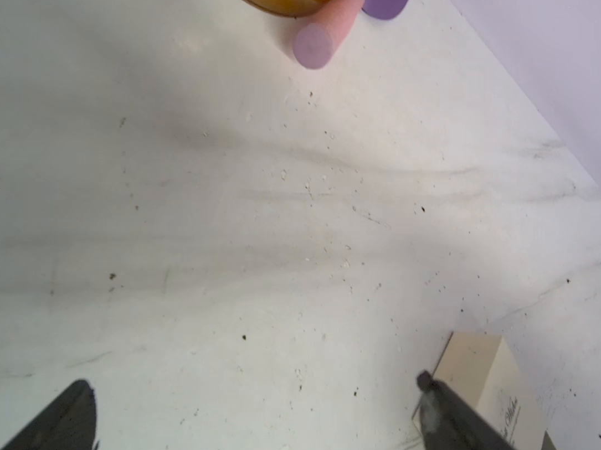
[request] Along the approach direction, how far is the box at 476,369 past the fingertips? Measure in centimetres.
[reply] 11.3 centimeters
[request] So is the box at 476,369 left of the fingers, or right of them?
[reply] Right
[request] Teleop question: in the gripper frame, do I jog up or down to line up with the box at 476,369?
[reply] Down
